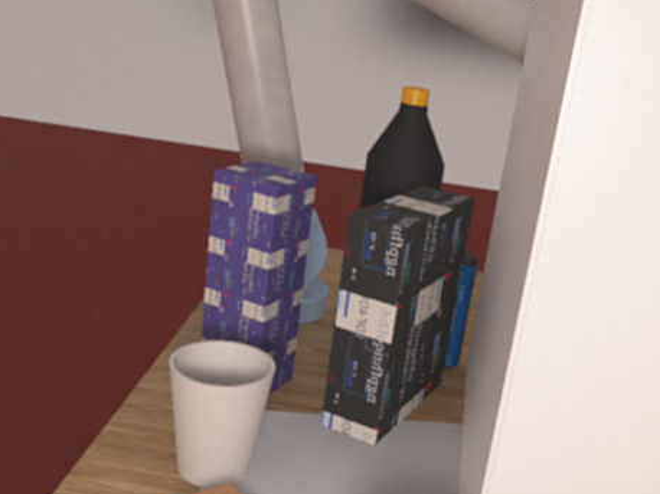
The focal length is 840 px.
(1) What distance separates the box seen at (258, 259) from the camera? (Unit: m) Use a full sentence.
Solution: As far as I can tell, the box seen at (258, 259) is 0.799 m from the camera.
(2) How much is the distance from the cup seen at (218, 412) to the box seen at (258, 259)? (Unit: m) Use a full sentence.
Solution: The cup seen at (218, 412) and the box seen at (258, 259) are 0.180 m apart.
(3) Compare the depth of the surface at (454, 478) and the surface at (495, 362). Which is farther? Use a full sentence.
Solution: Looking at the surface at (454, 478) and the surface at (495, 362), the one further back is the surface at (454, 478).
(4) how far between the surface at (443, 493) and the surface at (288, 92)
(Unit: m) Use a full sentence.
Solution: The distance of the surface at (443, 493) from the surface at (288, 92) is about 0.497 m.
(5) In this picture, how far from the camera is the cup seen at (218, 412)? (Unit: m) Use a full sentence.
Solution: Relative to the camera, the cup seen at (218, 412) sits at a depth of 0.665 m.
(6) In this picture, how far from the camera is the surface at (242, 340)? (Unit: m) Use a full sentence.
Solution: The surface at (242, 340) appears at a camera distance of 0.830 m.
(7) Is distance camera to the surface at (179, 386) smaller than 1 m?
Solution: yep
(8) depth of the surface at (288, 92)
(Unit: m) Tell me briefly.
Solution: The surface at (288, 92) sits 0.988 m from the camera.
